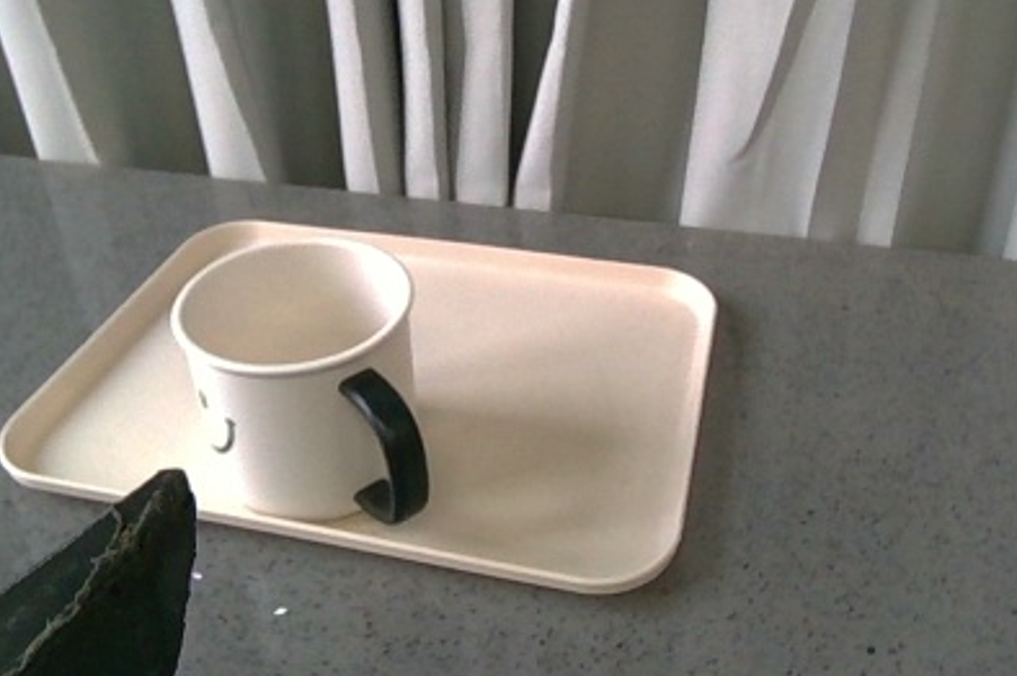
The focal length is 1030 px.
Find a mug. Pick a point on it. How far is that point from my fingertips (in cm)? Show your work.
Where the fingertips would meet: at (618, 506), depth ≈ 10.0 cm
Mug: at (292, 328), depth ≈ 46.8 cm
Forward = object depth - fingertip depth = 46.8 - 10.0 = 36.8 cm
Right of the fingertips ≈ -11.9 cm
Down from the fingertips ≈ 0.2 cm
Straight-line distance = sqrt(forward^2 + right^2 + down^2) = sqrt(36.8^2 + (-11.9)^2 + 0.2^2) = 38.7 cm
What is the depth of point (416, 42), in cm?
60.1
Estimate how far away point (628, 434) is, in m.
0.476
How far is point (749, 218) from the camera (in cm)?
62.7
